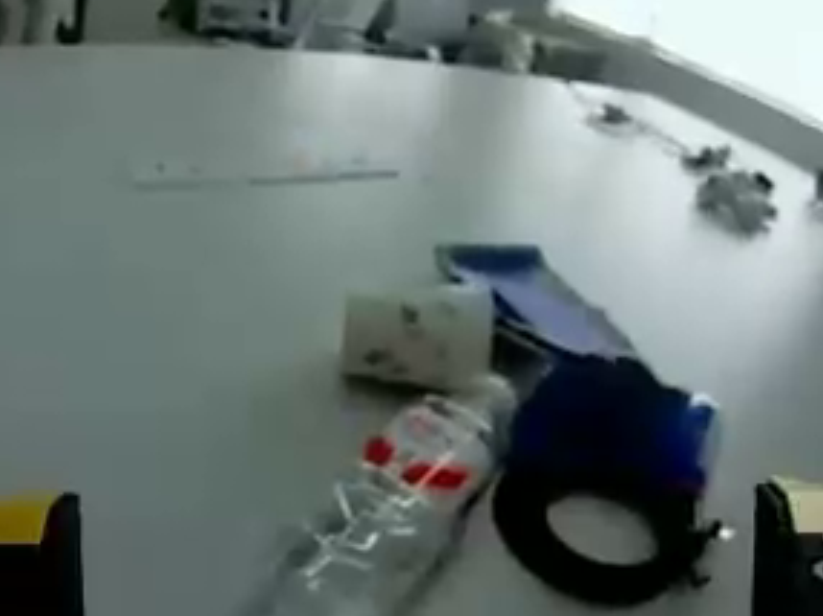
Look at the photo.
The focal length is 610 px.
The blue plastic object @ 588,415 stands 50 millimeters high.
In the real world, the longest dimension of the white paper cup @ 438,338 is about 83 millimeters.
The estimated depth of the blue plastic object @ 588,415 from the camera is 328 millimeters.
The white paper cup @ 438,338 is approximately 54 millimeters in width.
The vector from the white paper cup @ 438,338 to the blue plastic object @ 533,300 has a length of 162 millimeters.
